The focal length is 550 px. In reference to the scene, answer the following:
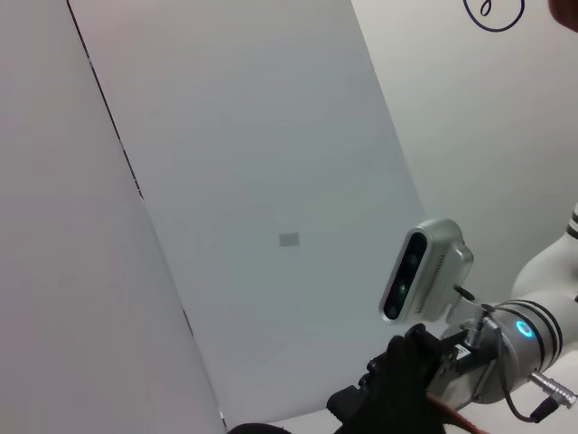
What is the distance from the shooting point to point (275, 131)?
840 millimetres

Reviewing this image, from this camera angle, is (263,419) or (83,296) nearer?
(83,296)

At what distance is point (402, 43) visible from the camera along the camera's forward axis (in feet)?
4.198

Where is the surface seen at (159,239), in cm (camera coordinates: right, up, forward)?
(-20.0, -3.1, 89.0)

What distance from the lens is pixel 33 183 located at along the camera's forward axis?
65.2cm

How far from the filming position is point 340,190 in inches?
32.92

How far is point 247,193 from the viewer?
2.817ft

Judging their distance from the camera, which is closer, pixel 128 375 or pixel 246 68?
pixel 128 375

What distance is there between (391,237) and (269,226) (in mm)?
188

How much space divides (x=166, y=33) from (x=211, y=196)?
10.12 inches

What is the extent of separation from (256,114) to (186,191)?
16.5cm

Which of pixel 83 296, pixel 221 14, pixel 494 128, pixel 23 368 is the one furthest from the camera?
pixel 494 128

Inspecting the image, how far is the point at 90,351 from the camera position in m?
0.654

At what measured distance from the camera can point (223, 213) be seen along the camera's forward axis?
34.20 inches

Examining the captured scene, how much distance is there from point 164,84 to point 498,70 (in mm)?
774

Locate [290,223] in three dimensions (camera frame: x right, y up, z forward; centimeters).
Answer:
(1.1, -0.6, 85.4)

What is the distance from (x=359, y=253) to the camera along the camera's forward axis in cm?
84.3

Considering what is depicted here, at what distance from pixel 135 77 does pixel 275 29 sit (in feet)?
0.761

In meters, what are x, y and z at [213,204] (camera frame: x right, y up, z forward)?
(-0.110, 0.024, 0.869)

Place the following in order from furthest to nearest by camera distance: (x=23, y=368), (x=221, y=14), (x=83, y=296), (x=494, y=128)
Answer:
(x=494, y=128), (x=221, y=14), (x=83, y=296), (x=23, y=368)

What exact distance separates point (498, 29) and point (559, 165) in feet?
1.104

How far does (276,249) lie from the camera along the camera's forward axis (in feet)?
2.829

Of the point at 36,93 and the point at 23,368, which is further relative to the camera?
the point at 36,93
